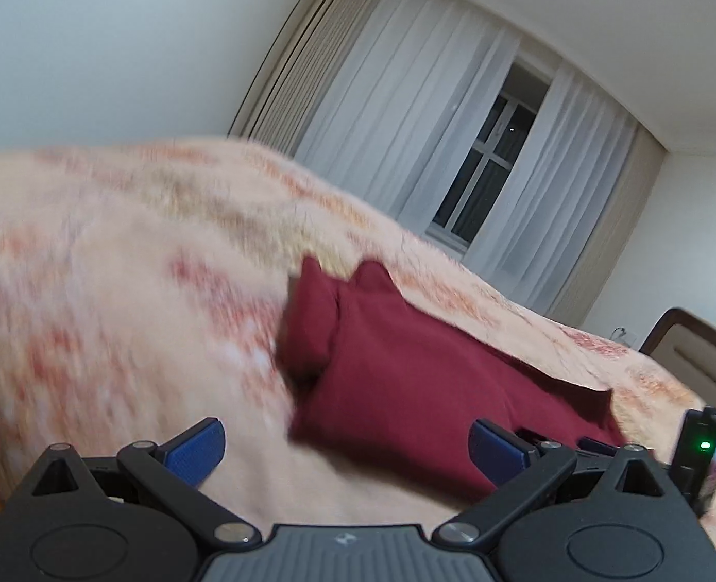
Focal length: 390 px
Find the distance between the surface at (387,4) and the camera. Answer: About 7.6 ft.
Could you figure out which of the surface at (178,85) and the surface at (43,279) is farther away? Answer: The surface at (178,85).
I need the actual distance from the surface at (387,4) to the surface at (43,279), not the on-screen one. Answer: About 10.2 ft.
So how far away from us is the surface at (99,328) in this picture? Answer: About 0.5 ft.
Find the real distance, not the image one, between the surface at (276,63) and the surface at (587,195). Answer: About 8.6 ft.
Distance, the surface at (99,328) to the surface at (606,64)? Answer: About 10.8 ft.
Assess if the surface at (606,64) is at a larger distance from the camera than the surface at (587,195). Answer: No.
